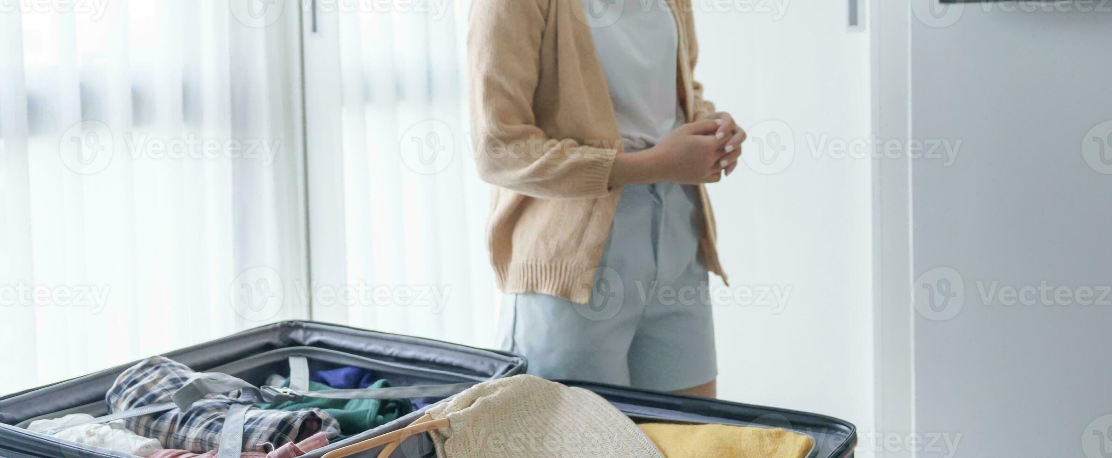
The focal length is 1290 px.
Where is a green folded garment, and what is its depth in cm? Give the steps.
Location: (349, 408)
Opposite edges: (255, 405), (411, 410)
Span in the image = √((411 − 255)² + (410 − 405)²) = 156 px
Physical span ≈ 22.9 cm
Distance from the camera = focal length × physical span / span in the image = 1290 × 22.9 / 156 = 189.4 cm
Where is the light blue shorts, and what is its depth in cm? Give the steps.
Location: (627, 304)
Opposite edges: (545, 377), (701, 230)
Span in the image = √((701 − 545)² + (377 − 230)²) = 214 px
Physical span ≈ 36.1 cm
Distance from the camera = focal length × physical span / span in the image = 1290 × 36.1 / 214 = 217.6 cm
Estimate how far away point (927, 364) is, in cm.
287.1
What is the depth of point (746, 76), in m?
3.131
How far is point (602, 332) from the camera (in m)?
2.124
